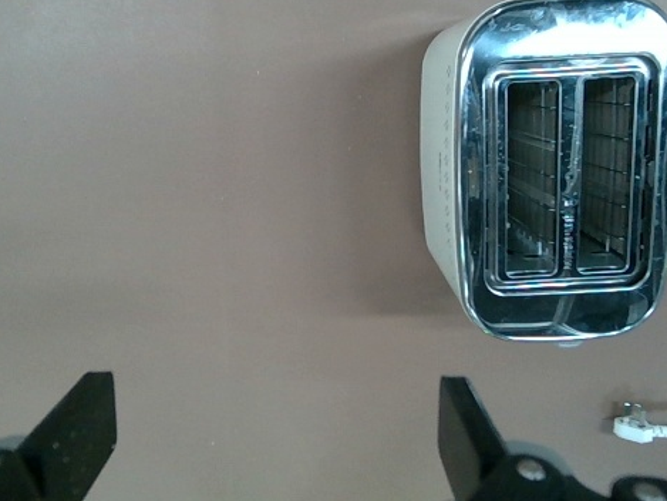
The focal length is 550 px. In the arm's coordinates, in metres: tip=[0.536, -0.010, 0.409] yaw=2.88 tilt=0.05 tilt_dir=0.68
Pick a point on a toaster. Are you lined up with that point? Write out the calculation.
Toaster: pixel (571, 164)
Going straight down, the gripper lands at: (316, 182)
Gap right in the image: about 0.187 m
Gap up in the image: about 0.038 m
Image right, in the arm's axes = (cos(yaw), sin(yaw)) = (cos(2.88), sin(2.88)) = (-0.966, 0.259)
Image up, in the arm's axes = (-sin(yaw), cos(yaw)) = (-0.259, -0.966)
Move = gap right * image right + gap up * image up = 0.187 * (-0.966, 0.259) + 0.038 * (-0.259, -0.966) = (-0.190, 0.012) m
New position = tip + move = (0.536, -0.010) + (-0.190, 0.012) = (0.346, 0.002) m
Length of the move = sqrt((-0.190)^2 + 0.012^2) = 0.190 m
Lined up (within 0.02 m)? 0.190 >= 0.02, so no
